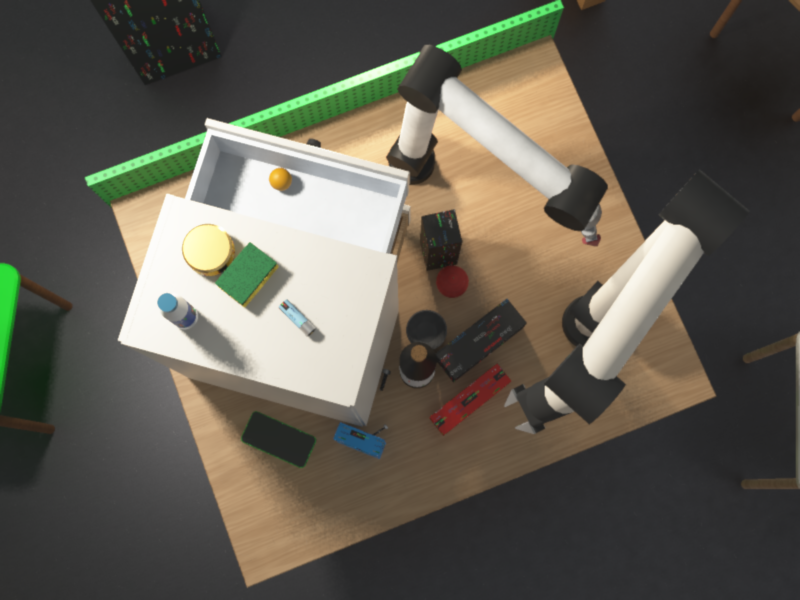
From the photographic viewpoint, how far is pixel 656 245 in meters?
1.532

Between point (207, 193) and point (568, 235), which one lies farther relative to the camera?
point (568, 235)

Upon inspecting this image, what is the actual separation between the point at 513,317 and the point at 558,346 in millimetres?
139

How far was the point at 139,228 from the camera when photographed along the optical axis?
224.6cm

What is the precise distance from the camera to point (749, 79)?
125.96 inches

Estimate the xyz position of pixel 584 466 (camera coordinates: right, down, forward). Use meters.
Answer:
(0.554, 0.500, 2.970)

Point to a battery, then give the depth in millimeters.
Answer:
[296,317], 1647 millimeters

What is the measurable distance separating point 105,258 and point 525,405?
1.786 meters

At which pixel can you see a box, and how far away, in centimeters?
[359,440], 198.8 centimeters

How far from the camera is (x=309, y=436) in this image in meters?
2.148

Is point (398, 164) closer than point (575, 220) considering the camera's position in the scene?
No

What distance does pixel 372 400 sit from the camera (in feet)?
7.007

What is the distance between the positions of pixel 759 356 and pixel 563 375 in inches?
60.41

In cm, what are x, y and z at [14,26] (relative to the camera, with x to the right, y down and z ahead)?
(-126.6, -89.8, 324.6)

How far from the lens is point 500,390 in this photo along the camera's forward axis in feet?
7.124

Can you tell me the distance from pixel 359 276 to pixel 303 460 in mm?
615

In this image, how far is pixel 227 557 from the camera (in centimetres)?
292.5

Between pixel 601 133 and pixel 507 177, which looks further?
pixel 601 133

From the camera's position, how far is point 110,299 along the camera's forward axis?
120.98 inches
